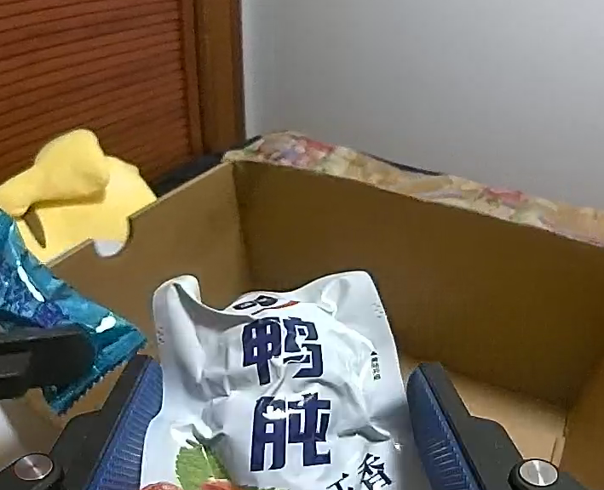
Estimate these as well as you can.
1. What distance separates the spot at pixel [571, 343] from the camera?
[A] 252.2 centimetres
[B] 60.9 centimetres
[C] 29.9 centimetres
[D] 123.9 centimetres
[C] 29.9 centimetres
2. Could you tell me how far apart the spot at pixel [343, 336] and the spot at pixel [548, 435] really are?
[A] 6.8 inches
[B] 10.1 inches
[B] 10.1 inches
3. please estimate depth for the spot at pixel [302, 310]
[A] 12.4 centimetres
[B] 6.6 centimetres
[A] 12.4 centimetres
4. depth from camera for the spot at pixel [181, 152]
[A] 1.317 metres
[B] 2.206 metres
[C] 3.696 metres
[A] 1.317 metres
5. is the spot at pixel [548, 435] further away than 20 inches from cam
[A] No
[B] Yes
[A] No
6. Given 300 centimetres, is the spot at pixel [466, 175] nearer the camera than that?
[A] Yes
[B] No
[A] Yes
